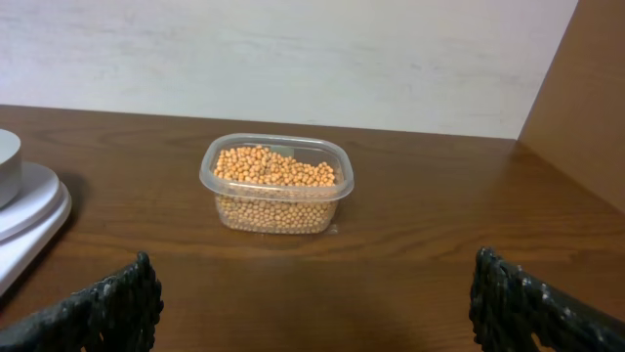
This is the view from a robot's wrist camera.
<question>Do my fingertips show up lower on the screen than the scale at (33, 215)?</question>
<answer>yes</answer>
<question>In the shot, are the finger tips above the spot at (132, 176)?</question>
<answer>no</answer>
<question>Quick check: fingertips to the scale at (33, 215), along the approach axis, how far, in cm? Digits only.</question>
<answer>17.1</answer>
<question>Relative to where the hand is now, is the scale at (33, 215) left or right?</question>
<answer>left</answer>
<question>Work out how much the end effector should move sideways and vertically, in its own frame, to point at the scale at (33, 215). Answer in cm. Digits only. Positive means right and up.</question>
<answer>[-25.3, -8.2]</answer>
